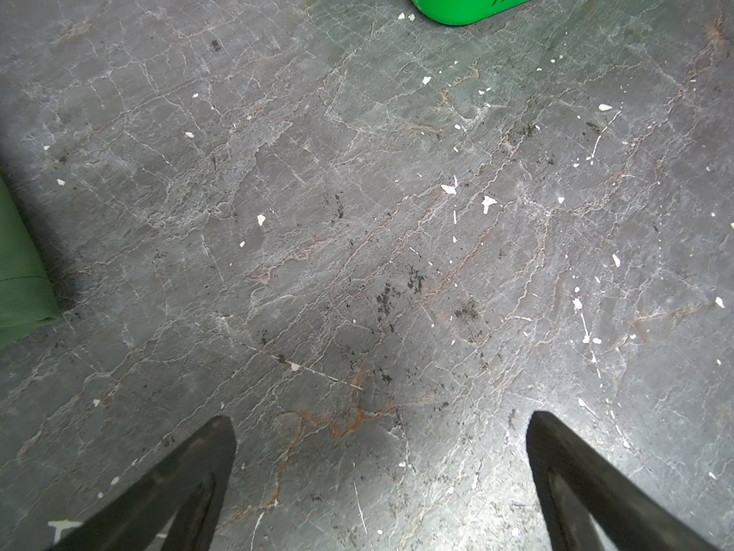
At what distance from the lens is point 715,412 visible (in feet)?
0.504

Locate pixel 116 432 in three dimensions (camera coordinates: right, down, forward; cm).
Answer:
(-11.5, 6.7, 15.1)

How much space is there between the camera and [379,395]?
15.5 cm

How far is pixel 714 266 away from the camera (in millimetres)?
171

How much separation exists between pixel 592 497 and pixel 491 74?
0.726 ft

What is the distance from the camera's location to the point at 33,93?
191 millimetres

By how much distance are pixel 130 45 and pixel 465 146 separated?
0.731 ft

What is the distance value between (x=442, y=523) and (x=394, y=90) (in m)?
0.224

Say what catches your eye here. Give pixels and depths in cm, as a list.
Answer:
- grey stone floor (372, 214): 17.6 cm

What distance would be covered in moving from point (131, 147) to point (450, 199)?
18.8cm

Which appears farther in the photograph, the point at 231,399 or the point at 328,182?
the point at 328,182

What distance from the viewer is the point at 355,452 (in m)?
0.149

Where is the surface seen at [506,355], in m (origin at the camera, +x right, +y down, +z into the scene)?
(0.073, 0.039, 0.159)

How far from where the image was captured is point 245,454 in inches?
5.87

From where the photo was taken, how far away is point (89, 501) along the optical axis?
145mm

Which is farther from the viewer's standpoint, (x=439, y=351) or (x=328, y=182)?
(x=328, y=182)

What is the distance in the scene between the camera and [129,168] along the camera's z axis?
0.594ft

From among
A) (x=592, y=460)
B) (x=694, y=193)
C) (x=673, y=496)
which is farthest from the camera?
(x=694, y=193)
